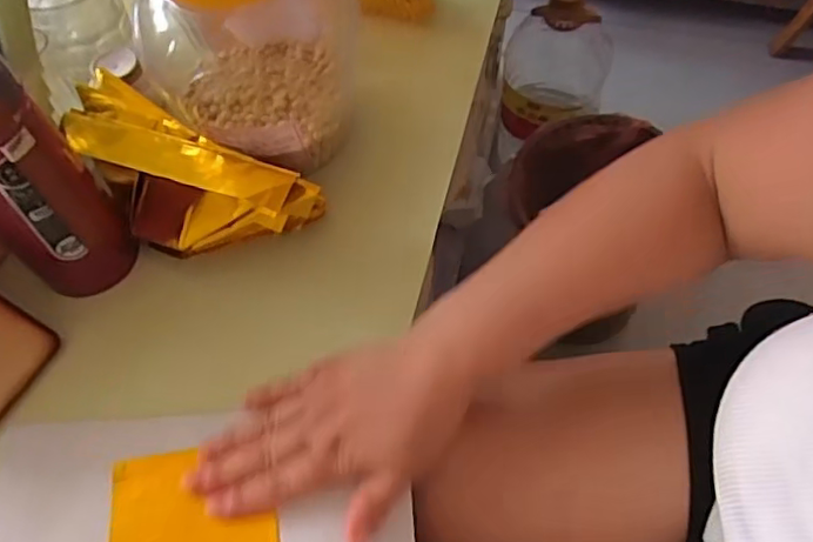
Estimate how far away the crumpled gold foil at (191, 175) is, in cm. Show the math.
Endpoints: (78, 87), (320, 217)
Actual span ≈ 20.2 cm
Apparent span = √((320 − 78)² + (217 − 87)²) = 275 px
Focal length ≈ 680 px
Depth = focal length × actual span / apparent span = 680 × 20.2 / 275 = 49.9 cm
